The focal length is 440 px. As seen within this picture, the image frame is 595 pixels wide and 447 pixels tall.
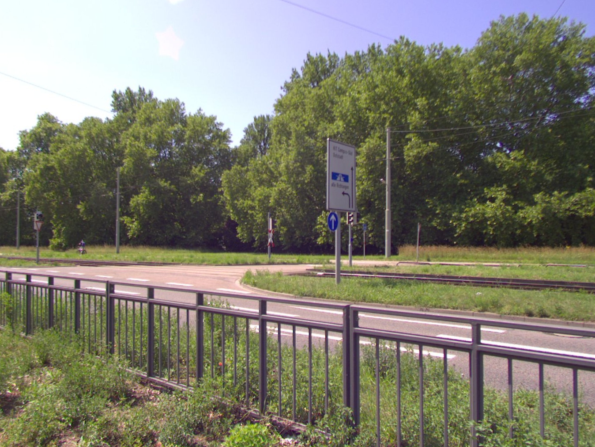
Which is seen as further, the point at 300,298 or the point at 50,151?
the point at 50,151

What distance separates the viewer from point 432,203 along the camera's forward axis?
136 feet

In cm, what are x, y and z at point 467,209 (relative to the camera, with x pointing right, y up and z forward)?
(1432, 112, 3874)

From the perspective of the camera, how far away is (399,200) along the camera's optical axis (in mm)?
41991

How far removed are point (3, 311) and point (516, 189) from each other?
4219cm

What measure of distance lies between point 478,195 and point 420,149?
24.5ft

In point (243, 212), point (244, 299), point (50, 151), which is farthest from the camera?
point (50, 151)

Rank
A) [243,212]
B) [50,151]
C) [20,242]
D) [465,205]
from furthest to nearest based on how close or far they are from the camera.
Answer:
[20,242] > [50,151] > [243,212] > [465,205]

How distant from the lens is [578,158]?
41.1 metres

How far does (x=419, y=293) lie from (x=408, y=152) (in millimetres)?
31675

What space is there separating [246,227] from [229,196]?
18.5 feet

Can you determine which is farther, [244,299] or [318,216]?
[318,216]

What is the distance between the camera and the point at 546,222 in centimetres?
3886

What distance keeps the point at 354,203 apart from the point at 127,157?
56.3m

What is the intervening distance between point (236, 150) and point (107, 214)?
895 inches

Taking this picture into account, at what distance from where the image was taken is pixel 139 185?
6324 centimetres

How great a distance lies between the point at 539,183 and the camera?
42.4 meters

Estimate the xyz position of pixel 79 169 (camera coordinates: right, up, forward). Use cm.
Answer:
(-3284, 786, 6393)

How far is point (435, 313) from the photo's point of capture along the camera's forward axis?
10574 mm

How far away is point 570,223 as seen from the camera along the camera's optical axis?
39.4 meters

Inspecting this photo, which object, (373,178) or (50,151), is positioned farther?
(50,151)

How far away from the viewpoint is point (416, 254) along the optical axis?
35.4 m

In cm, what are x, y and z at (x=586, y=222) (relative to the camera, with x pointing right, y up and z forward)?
(2381, 9, 3858)
